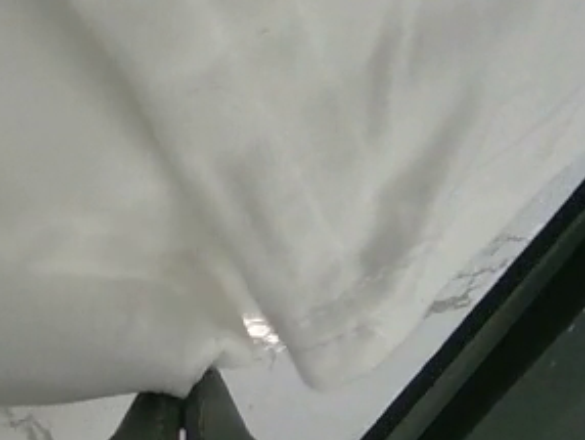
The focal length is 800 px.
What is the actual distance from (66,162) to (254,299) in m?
0.053

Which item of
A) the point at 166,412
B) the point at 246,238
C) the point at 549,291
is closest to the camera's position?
the point at 166,412

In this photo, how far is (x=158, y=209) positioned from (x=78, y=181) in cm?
1.7

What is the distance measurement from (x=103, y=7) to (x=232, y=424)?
0.065 m

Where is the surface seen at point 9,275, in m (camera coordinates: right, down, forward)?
(-0.051, 0.010, 0.141)

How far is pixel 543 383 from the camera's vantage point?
25.1cm

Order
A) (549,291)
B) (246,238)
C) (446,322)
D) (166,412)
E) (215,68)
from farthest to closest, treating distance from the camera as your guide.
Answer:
(549,291), (446,322), (246,238), (215,68), (166,412)

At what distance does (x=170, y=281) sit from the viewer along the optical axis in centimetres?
15.9

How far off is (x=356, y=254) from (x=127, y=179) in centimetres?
5.2

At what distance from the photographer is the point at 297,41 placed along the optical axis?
0.462ft

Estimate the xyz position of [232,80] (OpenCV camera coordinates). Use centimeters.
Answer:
(-1.0, -2.3, 13.7)

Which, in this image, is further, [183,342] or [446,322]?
[446,322]

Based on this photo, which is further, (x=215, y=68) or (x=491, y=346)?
(x=491, y=346)

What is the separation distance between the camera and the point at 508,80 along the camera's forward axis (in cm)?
16.3

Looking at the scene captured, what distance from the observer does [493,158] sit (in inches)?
6.80

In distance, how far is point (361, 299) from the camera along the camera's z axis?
17.5cm

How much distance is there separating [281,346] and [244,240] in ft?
0.134

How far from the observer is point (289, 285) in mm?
165

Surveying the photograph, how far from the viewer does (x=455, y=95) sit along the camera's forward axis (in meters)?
0.159

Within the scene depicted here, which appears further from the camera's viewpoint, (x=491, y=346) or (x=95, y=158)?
(x=491, y=346)

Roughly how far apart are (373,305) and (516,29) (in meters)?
0.062

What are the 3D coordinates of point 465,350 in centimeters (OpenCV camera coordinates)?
(4.8, 3.7, 23.1)

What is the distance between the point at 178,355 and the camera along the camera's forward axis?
6.40 inches
